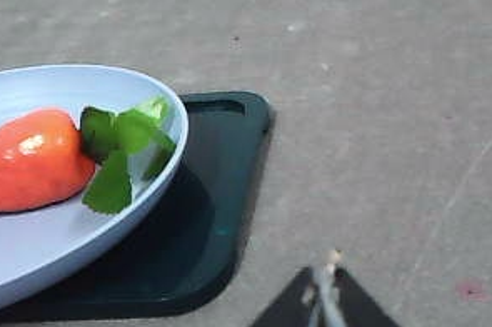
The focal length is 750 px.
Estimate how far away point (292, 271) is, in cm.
31.1
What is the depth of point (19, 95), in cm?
41.9
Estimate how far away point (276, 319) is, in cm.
10.6
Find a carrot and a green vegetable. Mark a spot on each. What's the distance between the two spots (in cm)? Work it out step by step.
Carrot: pixel (29, 164), depth ≈ 32.9 cm
Green vegetable: pixel (114, 135), depth ≈ 33.4 cm
Offset in the image plane ≈ 3.7 cm
Depth offset = 33.4 − 32.9 = 0.5 cm
Total distance = √(offset in the image plane² + depth offset²) = √(3.7² + 0.5²) = 3.7 cm
